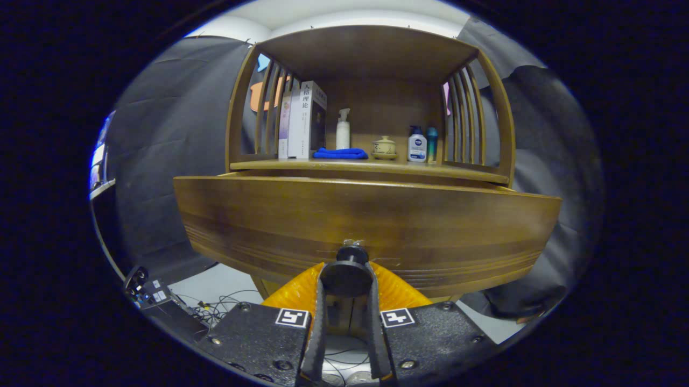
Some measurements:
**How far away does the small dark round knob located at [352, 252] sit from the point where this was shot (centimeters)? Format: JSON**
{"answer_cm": 13}

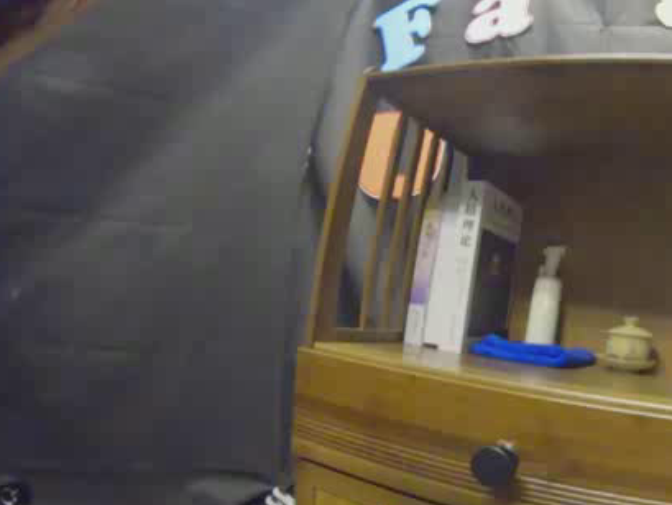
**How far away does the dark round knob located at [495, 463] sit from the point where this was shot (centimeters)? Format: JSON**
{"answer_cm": 42}

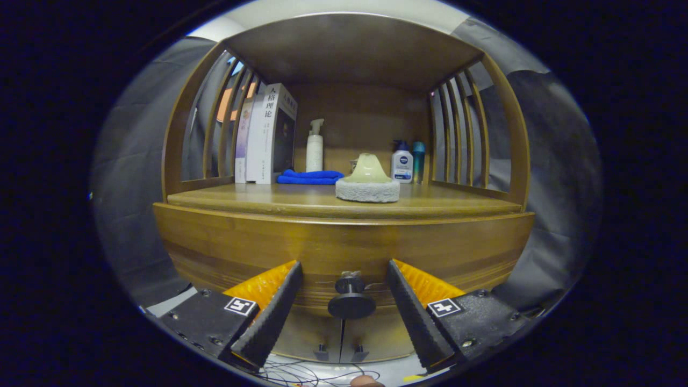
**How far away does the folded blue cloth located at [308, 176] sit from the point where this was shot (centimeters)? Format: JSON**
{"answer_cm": 36}

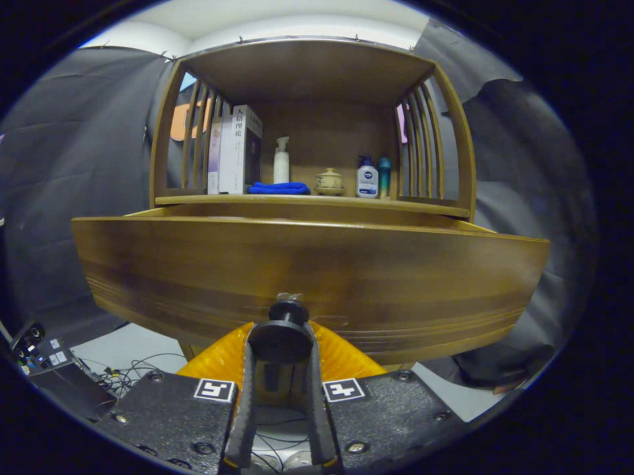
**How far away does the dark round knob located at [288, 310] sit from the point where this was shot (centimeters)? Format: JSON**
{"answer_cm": 13}

